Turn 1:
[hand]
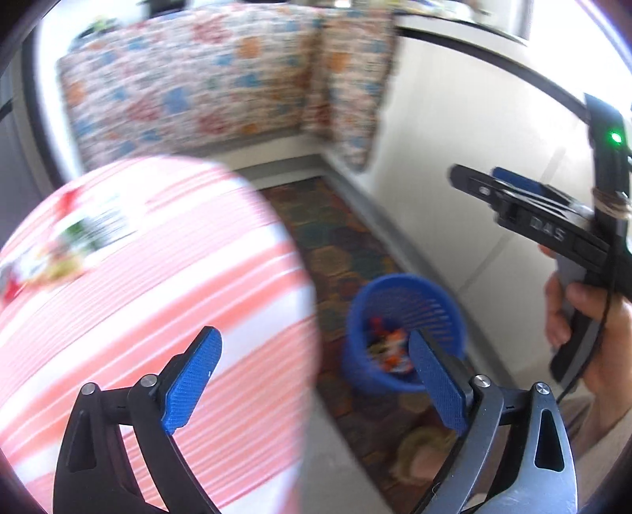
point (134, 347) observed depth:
14.7 cm.
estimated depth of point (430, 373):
8.1 cm.
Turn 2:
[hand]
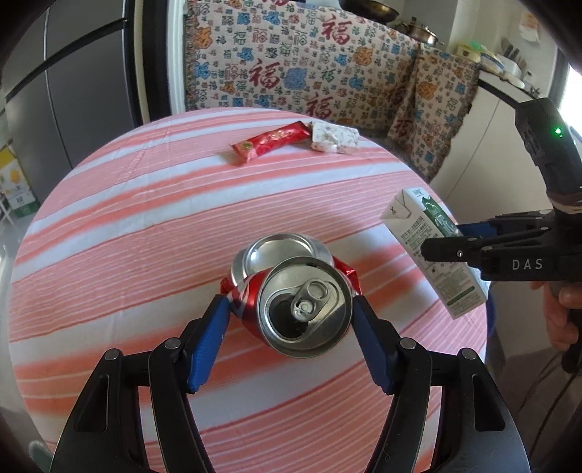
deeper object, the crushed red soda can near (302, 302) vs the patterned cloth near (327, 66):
The patterned cloth.
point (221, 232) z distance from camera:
18.8 cm.
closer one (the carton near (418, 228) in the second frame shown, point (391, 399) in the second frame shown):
Point (391, 399) in the second frame shown.
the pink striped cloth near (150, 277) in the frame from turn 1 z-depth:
18.8 cm.
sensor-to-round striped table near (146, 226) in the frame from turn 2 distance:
17.9 cm.
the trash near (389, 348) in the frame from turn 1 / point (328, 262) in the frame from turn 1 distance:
34.4 cm.
